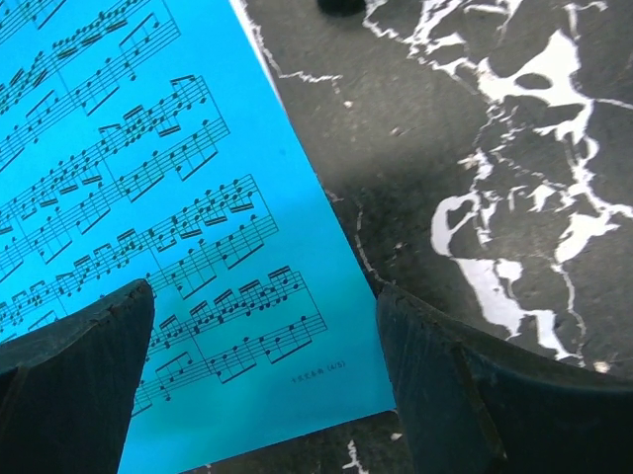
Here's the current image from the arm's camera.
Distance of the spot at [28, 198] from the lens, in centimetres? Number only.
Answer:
16.9
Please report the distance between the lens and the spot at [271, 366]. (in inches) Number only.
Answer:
6.5
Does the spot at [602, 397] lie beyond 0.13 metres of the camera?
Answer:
No.
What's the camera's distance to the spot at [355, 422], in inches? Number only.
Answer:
6.5
